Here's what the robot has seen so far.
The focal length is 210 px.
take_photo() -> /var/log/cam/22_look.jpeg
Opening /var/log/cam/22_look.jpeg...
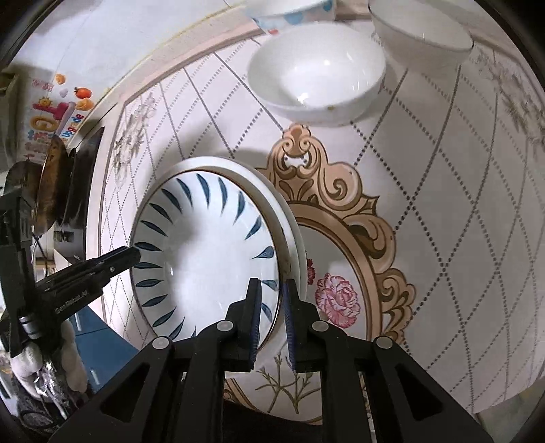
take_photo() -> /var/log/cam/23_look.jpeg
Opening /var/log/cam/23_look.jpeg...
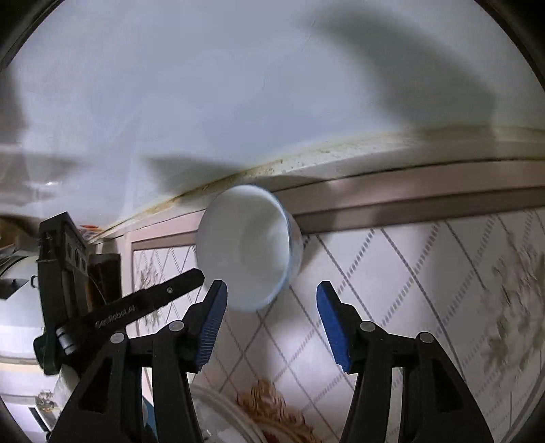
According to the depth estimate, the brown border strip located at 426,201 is 15.8 cm from the camera.
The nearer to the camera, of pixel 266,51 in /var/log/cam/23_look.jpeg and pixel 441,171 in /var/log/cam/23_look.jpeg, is pixel 266,51 in /var/log/cam/23_look.jpeg.
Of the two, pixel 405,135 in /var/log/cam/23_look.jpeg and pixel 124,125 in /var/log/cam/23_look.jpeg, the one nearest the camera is pixel 124,125 in /var/log/cam/23_look.jpeg.
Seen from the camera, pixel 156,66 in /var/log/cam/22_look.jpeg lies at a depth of 28.8 cm.
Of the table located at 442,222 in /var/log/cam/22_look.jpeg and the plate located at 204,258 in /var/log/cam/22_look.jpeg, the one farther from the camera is the plate.
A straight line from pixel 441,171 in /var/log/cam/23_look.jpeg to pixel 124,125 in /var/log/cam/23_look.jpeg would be 27.2 cm long.
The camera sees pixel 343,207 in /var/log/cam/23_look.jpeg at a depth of 20.3 cm.
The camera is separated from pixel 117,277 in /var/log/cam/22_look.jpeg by 29.9 cm.
